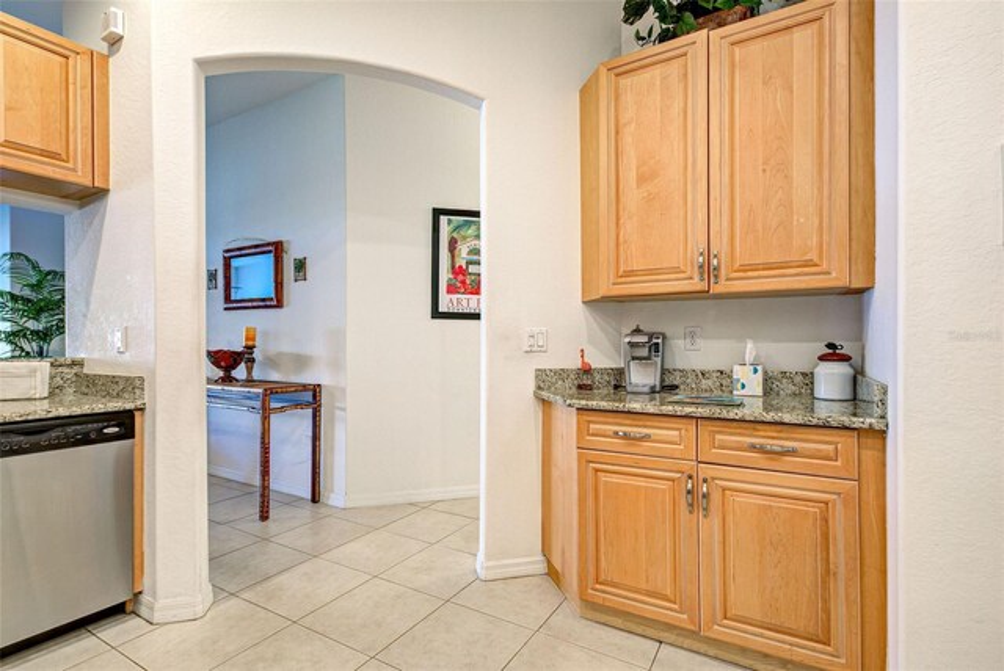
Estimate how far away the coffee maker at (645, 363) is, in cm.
229.5
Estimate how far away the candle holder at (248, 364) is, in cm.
366.4
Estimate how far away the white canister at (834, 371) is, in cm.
190.9
